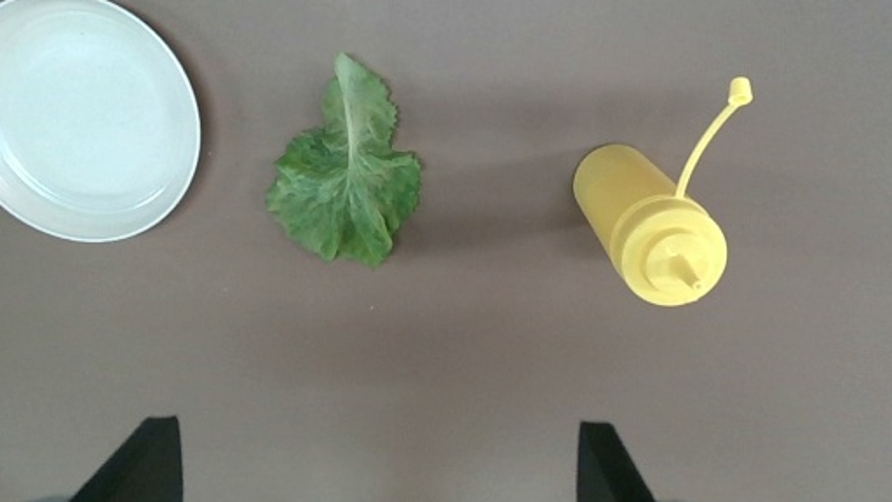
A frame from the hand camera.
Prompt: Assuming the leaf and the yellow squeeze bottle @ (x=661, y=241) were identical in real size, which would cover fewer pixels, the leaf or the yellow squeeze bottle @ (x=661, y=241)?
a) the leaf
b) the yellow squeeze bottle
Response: a

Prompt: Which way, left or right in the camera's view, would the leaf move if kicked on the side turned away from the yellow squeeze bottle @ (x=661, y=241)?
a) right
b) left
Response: a

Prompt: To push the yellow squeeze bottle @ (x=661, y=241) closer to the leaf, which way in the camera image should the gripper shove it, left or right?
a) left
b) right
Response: a

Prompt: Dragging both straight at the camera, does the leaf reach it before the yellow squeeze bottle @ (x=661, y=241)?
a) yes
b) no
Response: b

